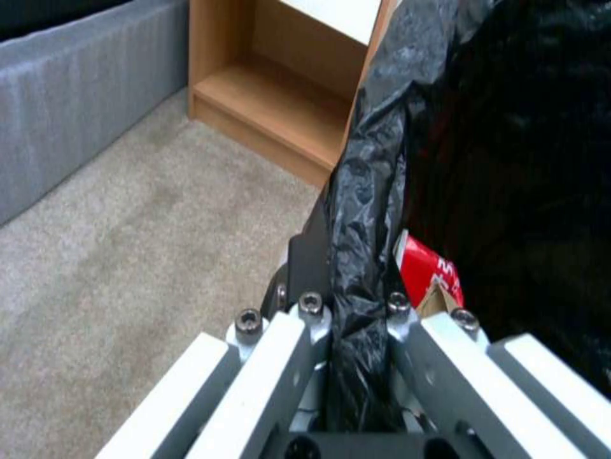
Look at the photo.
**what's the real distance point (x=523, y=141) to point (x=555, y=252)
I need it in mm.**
Taking depth into account, point (x=523, y=141) and point (x=555, y=252) are 65 millimetres apart.

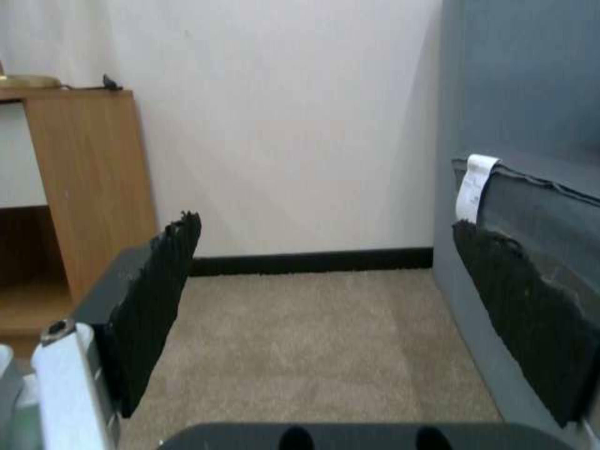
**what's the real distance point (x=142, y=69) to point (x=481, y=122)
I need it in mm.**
Taking depth into account, point (x=142, y=69) and point (x=481, y=122) are 871 millimetres apart.

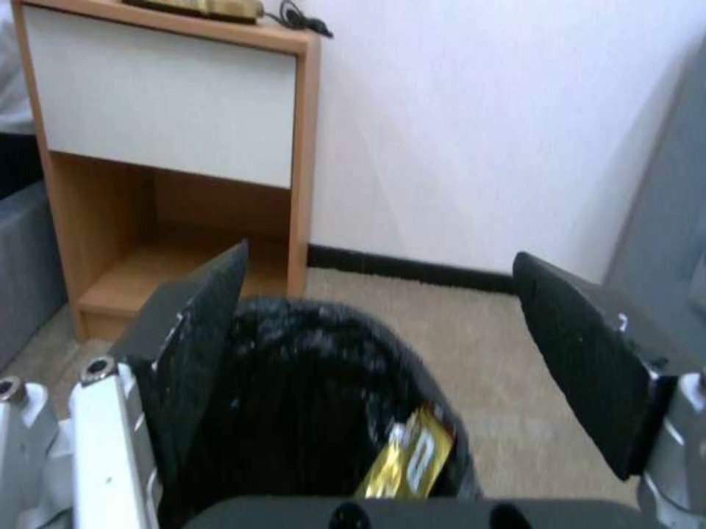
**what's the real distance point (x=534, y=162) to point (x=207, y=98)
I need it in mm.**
Taking depth into account, point (x=534, y=162) and point (x=207, y=98) are 755 millimetres apart.

